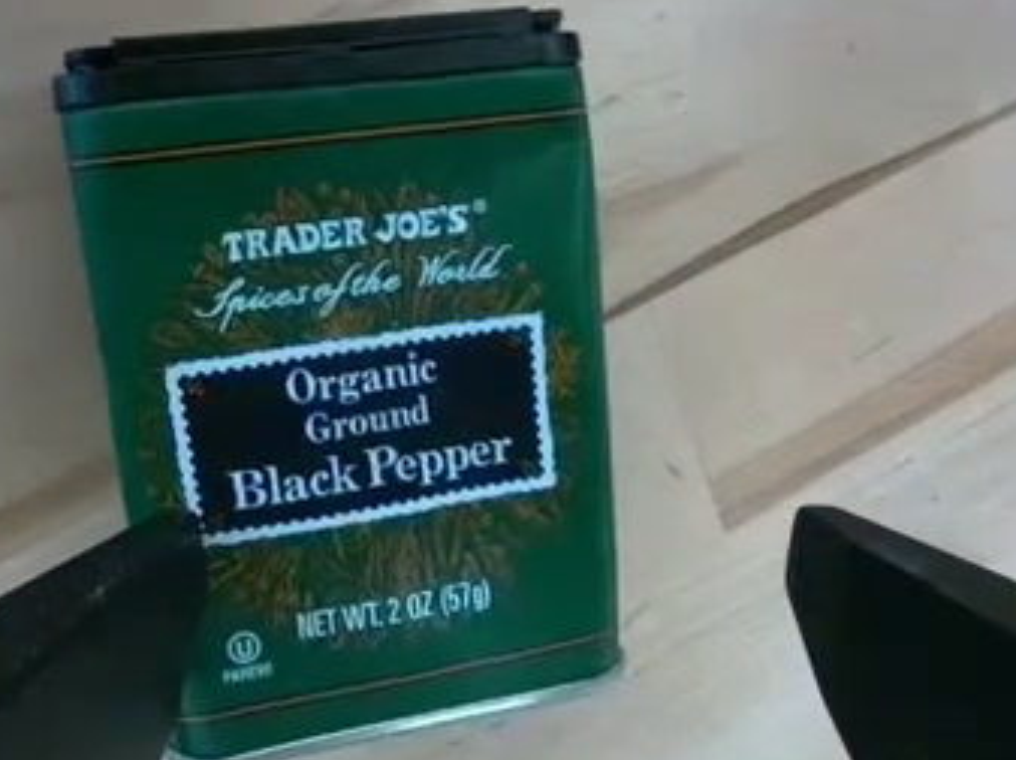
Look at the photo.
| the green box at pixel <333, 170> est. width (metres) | 0.054 |
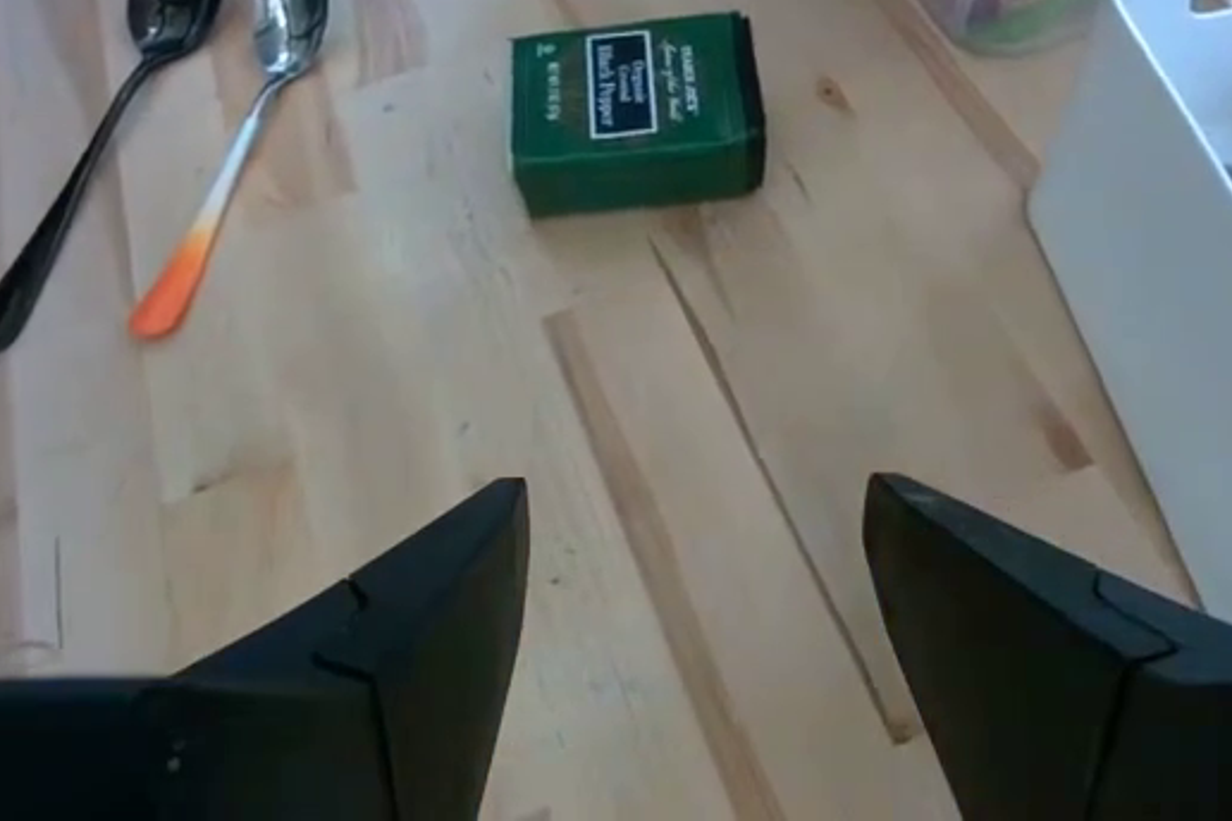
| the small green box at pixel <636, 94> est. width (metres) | 0.078 |
